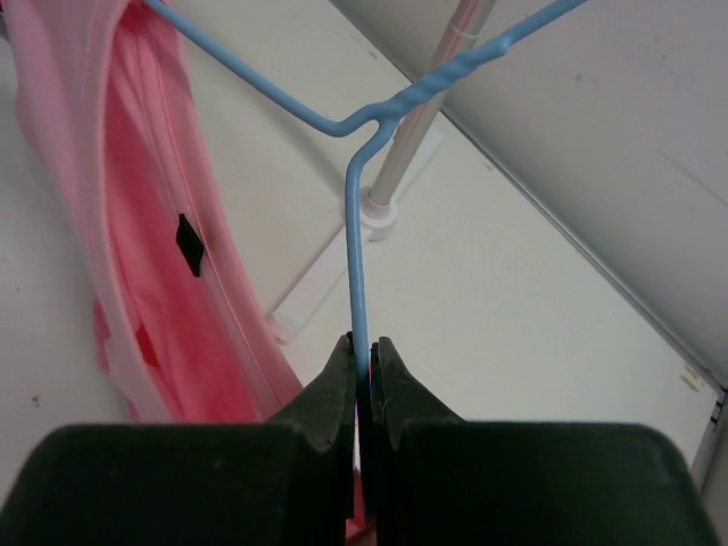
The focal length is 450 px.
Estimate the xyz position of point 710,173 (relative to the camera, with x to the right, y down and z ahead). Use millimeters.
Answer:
(401, -121, 521)

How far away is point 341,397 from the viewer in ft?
0.300

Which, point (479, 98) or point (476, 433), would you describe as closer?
point (476, 433)

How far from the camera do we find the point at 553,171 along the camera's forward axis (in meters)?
0.643

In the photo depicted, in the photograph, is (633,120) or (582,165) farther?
(582,165)

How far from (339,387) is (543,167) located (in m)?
0.638

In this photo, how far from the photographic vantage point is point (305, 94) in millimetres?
568

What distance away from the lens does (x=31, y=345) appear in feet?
1.196

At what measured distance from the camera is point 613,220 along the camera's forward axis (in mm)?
626

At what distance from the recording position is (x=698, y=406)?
58.0cm

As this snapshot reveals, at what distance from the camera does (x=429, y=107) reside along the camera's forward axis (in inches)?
14.14

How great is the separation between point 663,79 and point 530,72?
0.156 m

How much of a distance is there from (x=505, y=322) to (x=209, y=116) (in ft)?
1.372

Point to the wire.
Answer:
[357, 284]

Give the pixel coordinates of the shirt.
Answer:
(147,250)

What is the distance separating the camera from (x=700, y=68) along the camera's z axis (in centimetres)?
47.2

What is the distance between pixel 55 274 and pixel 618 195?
0.660 meters

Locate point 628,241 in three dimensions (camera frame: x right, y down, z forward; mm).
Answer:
(368, -49, 631)

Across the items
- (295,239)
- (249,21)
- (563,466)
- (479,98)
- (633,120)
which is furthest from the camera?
(479,98)
